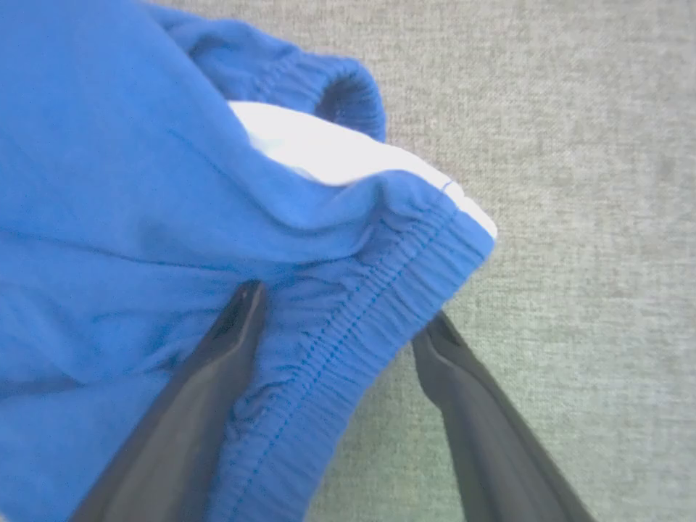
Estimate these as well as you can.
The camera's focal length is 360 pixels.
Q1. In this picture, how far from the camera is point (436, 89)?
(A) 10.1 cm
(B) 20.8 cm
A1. A

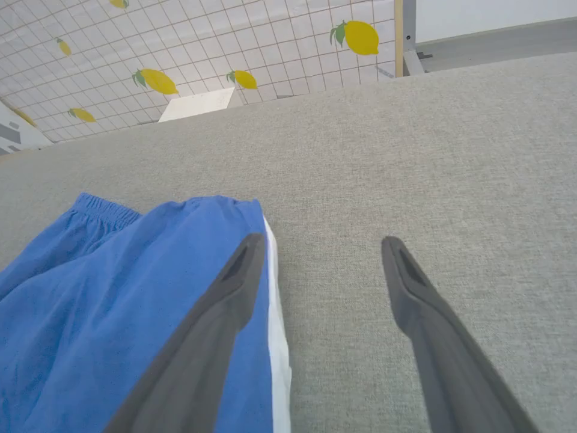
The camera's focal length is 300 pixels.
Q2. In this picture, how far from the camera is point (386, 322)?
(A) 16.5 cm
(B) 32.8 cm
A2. A

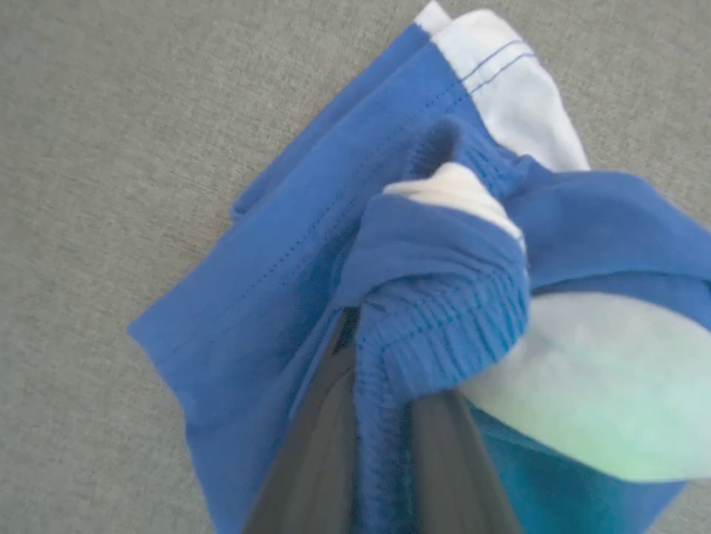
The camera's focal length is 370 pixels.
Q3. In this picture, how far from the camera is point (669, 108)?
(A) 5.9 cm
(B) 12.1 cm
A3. B

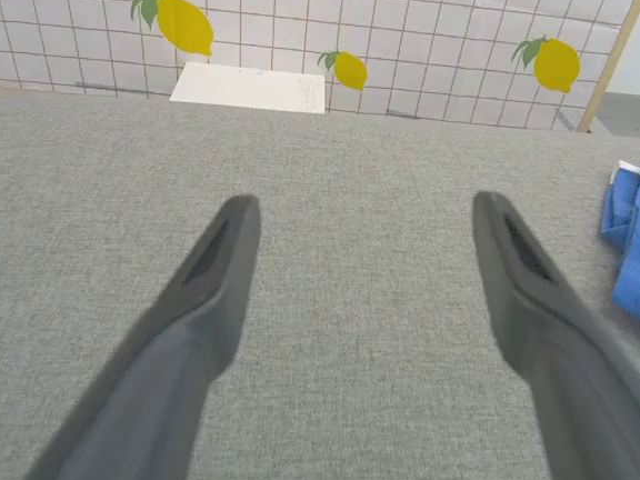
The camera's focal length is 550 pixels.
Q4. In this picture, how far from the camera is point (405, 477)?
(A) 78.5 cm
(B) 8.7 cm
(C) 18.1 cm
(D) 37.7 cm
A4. C

